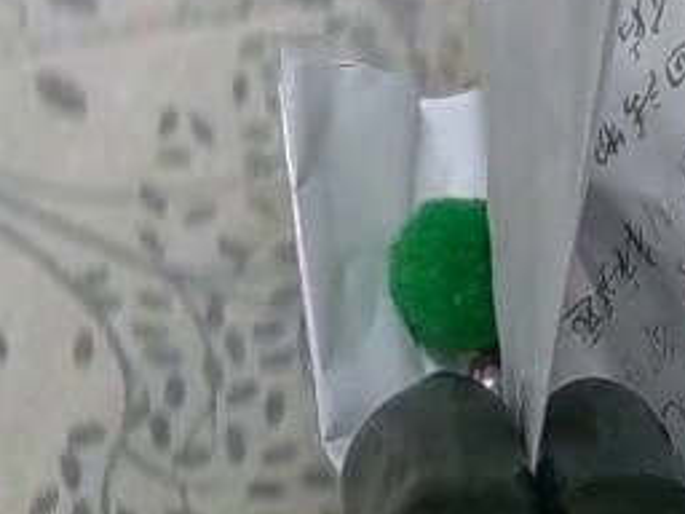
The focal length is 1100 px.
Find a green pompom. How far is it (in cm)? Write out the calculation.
Location: (440, 258)
Endpoints: (435, 202), (447, 351)
Apparent size = sqrt((447 - 435)^2 + (351 - 202)^2) = 149 px
Physical size ≈ 1.7 cm
Distance = focal length * physical size / apparent size = 1100 * 1.7 / 149 = 12.6 cm
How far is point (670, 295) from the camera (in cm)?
11.2
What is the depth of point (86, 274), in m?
0.16
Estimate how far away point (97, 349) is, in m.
0.15
